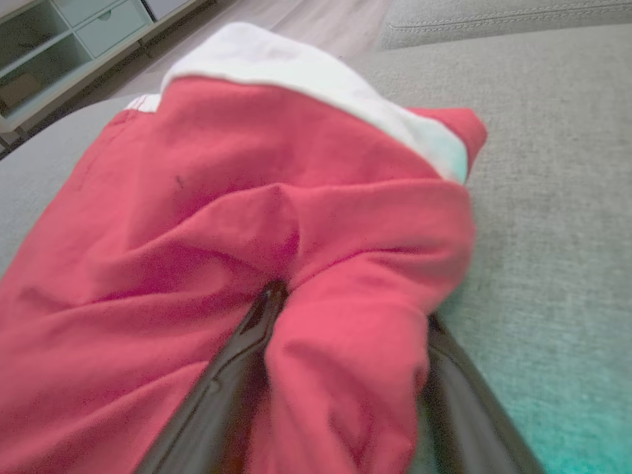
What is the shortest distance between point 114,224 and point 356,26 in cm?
157.4

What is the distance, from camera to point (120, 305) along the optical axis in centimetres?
8.9

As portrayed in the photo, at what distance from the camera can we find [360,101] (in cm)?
8.9

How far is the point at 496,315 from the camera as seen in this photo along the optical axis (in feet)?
0.268

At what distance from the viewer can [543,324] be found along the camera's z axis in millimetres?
76

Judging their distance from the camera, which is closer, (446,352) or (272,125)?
(446,352)

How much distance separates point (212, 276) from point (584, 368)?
9.7 cm

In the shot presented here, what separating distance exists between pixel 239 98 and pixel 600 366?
0.370ft

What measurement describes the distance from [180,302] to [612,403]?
10.7cm

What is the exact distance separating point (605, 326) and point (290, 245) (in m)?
0.082

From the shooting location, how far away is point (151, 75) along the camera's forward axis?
187.6 centimetres

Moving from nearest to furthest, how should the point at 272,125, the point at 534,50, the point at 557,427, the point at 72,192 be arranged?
1. the point at 557,427
2. the point at 272,125
3. the point at 72,192
4. the point at 534,50

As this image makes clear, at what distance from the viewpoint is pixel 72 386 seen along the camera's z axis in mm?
81

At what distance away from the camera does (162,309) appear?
90 millimetres

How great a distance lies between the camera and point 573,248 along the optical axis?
0.283ft

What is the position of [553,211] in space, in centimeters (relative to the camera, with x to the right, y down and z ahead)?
(7.4, -0.8, 9.6)

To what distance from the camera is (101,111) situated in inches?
14.60

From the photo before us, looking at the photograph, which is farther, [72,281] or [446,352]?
[72,281]

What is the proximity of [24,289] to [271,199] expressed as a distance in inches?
3.31

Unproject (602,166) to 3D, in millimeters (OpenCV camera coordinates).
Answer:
(95, -24, 101)

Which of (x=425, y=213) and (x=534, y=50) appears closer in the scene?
(x=425, y=213)

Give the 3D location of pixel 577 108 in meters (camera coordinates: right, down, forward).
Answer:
(0.105, -0.052, 0.125)

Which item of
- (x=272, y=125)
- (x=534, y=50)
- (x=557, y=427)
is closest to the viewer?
(x=557, y=427)
